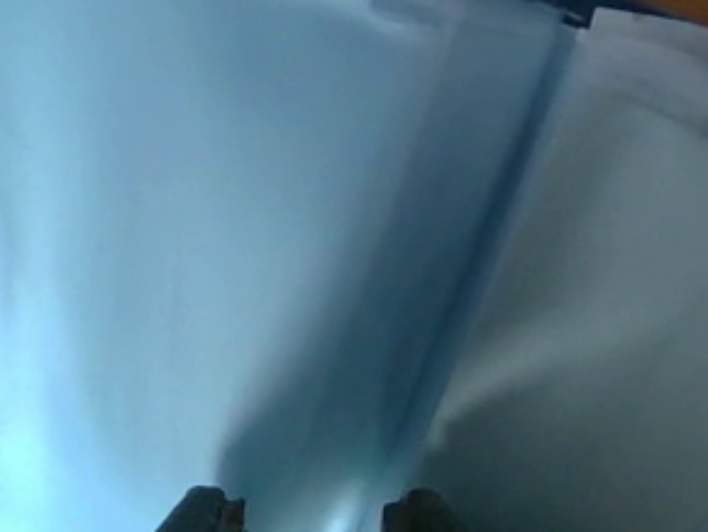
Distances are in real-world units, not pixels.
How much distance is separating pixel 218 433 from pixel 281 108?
3.4 cm

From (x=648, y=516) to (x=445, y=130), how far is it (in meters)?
0.038

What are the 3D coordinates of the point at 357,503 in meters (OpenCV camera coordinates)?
(0.000, 0.024, 0.098)

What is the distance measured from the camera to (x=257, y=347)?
0.295ft

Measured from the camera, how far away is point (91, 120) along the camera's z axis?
8.4 cm

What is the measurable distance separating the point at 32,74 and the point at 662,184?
5.5 cm

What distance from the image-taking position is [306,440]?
94 mm

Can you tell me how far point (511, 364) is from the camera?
0.086 m

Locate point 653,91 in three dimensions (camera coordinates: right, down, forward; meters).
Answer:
(0.024, -0.014, 0.076)

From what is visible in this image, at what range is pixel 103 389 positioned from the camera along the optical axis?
96mm

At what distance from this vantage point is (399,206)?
3.24 inches

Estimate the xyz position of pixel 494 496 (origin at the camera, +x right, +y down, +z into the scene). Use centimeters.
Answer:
(1.3, 2.1, 9.0)

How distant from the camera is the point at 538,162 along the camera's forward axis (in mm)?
80

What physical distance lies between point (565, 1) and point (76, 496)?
0.231 feet

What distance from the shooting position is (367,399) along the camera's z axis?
92 mm

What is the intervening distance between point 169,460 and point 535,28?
0.055 meters

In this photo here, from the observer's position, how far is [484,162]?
0.081m
